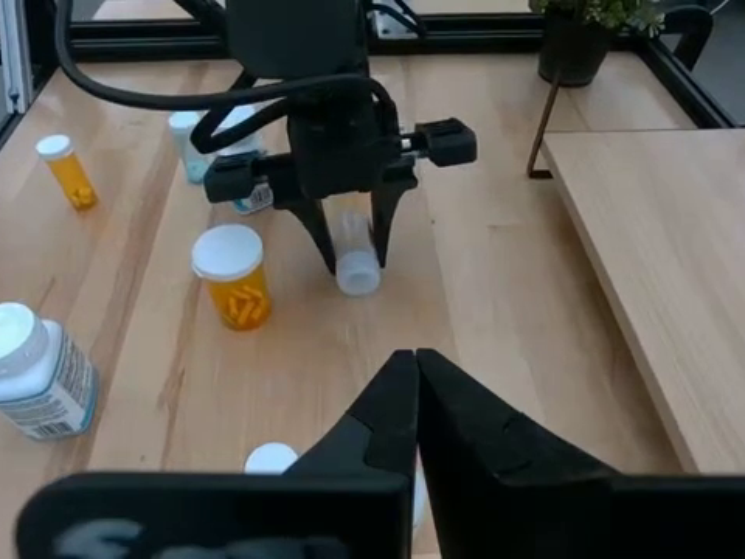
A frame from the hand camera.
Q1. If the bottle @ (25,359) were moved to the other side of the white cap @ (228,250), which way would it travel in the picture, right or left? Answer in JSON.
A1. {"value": "right"}

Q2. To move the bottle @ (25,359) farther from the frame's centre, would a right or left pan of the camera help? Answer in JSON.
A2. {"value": "right"}

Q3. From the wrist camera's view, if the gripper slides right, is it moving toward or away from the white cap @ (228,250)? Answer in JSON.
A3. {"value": "away from"}

